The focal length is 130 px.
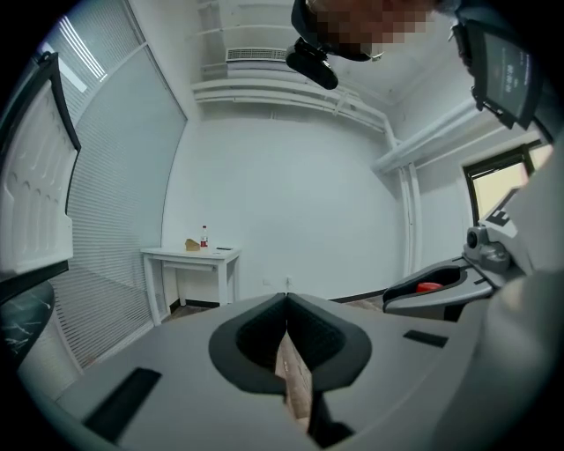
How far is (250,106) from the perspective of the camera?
5.248 feet

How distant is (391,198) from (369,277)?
1.308 metres

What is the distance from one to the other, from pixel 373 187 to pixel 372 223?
0.557 meters

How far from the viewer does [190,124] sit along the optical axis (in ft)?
4.194

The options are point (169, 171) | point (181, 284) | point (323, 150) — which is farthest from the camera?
point (323, 150)

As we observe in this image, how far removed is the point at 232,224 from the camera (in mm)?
1470

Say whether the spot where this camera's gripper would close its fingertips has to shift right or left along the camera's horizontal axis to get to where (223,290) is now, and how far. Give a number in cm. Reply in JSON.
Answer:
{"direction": "left", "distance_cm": 46.3}

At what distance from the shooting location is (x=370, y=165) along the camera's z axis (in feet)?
5.834

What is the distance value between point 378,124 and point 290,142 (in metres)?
1.473

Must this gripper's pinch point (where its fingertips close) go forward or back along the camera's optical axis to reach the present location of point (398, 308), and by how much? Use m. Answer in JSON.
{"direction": "back", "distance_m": 0.019}

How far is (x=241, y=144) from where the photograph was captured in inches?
60.56

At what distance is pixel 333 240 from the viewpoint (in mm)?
1622

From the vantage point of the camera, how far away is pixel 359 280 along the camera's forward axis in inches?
64.70

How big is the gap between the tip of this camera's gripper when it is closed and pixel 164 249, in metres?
1.357

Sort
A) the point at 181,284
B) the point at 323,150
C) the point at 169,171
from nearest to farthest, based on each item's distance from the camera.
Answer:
the point at 169,171 → the point at 181,284 → the point at 323,150

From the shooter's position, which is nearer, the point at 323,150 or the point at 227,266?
the point at 227,266

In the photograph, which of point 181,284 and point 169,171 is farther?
point 181,284

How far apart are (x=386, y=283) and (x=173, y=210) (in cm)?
305.5

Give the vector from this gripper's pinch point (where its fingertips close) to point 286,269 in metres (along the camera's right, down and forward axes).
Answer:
(0.019, 0.449, 1.421)

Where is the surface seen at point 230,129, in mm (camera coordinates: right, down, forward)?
(-747, -1341, 1532)

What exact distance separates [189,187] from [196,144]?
0.625m

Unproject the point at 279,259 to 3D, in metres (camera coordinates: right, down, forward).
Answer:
(-0.055, 0.383, 1.526)

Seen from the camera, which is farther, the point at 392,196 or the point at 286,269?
the point at 392,196

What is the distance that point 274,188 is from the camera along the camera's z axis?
1558 mm

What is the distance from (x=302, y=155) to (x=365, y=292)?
6.959 ft

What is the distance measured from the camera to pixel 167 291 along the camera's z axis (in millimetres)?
1107

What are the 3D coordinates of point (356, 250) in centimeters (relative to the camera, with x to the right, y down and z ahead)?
(97.0, 32.4, 165.9)
